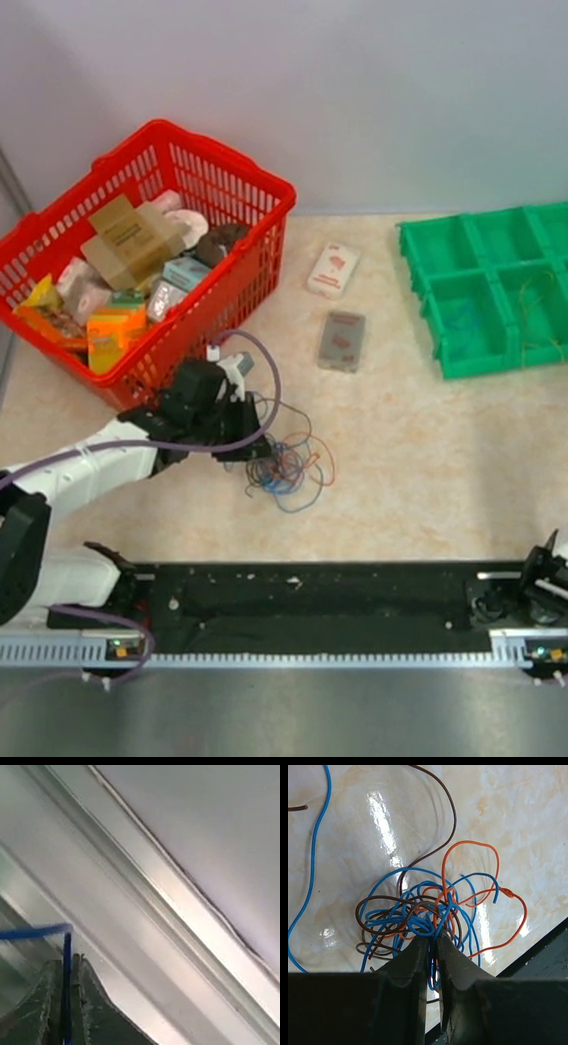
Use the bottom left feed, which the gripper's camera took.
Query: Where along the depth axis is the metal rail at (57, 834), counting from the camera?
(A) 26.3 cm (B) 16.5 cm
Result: (B)
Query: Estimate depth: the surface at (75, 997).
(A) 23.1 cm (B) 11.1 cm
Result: (B)
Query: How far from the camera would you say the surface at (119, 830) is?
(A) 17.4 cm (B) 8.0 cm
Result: (A)
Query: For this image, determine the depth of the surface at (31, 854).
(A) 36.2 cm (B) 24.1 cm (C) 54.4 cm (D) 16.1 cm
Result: (D)
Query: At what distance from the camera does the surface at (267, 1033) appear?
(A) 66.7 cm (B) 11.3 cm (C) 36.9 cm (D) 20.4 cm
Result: (D)
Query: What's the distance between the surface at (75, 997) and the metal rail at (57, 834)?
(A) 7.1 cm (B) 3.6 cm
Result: (A)
